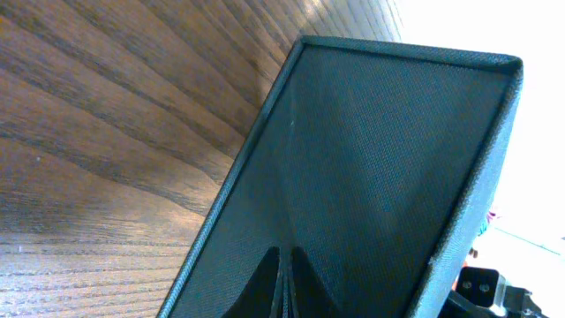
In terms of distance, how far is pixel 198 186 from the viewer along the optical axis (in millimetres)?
115

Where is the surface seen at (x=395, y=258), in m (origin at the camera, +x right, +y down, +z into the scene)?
(0.033, 0.029, 0.085)

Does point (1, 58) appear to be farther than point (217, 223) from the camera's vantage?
No

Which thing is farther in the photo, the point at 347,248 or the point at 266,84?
the point at 266,84

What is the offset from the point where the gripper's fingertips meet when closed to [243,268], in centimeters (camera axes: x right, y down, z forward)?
(-1.5, 0.8, 1.5)

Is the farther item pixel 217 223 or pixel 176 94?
pixel 217 223

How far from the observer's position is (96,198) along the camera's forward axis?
8.8cm

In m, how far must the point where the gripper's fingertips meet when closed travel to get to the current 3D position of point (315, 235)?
0.015

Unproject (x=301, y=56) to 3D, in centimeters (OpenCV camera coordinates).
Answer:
(0.7, -4.6, 12.7)

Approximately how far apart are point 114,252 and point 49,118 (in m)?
0.050

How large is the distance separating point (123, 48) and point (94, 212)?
0.051 metres

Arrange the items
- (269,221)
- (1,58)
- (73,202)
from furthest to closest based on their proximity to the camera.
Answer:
(269,221) > (73,202) > (1,58)

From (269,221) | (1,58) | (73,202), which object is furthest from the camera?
(269,221)

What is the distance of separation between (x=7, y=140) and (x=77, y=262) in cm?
4.4

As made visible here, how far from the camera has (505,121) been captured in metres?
0.084

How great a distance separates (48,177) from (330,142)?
0.088 metres

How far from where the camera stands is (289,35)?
0.400 feet

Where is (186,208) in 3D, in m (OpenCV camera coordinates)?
(-0.039, 0.020, 0.115)

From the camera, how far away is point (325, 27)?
0.137 m

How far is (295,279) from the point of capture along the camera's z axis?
0.070 meters

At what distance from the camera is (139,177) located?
0.314 ft

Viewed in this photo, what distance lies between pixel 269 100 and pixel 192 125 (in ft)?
0.125

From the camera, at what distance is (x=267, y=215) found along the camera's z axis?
11.4 centimetres

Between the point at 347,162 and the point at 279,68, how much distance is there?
0.052 meters

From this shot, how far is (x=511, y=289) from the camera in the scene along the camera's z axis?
286mm

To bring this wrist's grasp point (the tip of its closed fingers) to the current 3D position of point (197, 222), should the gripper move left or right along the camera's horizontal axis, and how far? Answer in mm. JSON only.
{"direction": "left", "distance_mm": 36}

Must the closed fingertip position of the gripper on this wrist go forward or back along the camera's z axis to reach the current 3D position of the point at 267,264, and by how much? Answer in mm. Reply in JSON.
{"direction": "back", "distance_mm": 17}
